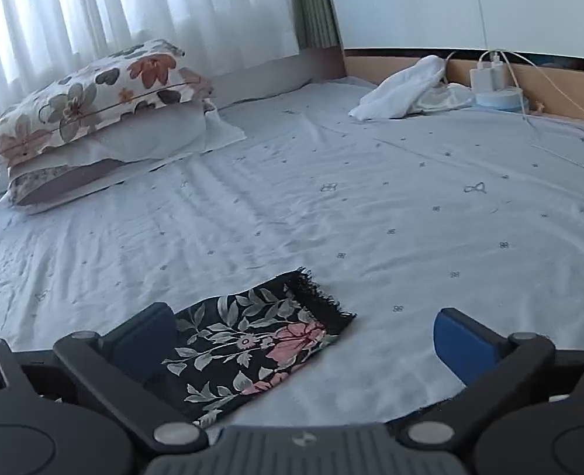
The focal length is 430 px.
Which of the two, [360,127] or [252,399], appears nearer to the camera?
[252,399]

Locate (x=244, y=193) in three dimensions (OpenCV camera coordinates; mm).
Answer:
(-97, -88, 882)

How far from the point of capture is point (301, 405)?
0.391 metres

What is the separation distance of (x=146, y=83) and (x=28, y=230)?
1.720ft

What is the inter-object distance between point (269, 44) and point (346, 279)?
55.15 inches

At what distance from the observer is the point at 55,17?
1302mm

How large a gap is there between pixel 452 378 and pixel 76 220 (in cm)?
94.1

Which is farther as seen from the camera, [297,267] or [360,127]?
[360,127]

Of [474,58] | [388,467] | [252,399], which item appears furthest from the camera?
[474,58]

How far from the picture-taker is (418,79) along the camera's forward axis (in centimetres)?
109.1

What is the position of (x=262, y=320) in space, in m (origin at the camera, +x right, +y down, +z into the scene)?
(-0.036, 0.099, 0.517)

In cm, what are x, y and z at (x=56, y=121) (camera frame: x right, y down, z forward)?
(-66.6, -31.2, 107.3)

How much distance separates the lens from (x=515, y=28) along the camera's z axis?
84.9cm

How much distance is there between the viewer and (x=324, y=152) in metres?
0.971

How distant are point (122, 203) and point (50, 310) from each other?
0.444 meters

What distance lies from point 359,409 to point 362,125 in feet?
2.707

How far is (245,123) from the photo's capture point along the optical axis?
141.7 cm

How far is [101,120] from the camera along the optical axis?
111.8 cm

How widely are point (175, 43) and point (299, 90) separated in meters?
0.537

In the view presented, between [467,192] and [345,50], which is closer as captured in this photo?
[467,192]

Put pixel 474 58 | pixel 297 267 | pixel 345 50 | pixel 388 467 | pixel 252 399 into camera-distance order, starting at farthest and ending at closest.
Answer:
pixel 345 50
pixel 474 58
pixel 297 267
pixel 252 399
pixel 388 467

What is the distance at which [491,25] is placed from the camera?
35.85 inches

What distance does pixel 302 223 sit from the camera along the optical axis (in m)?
0.710
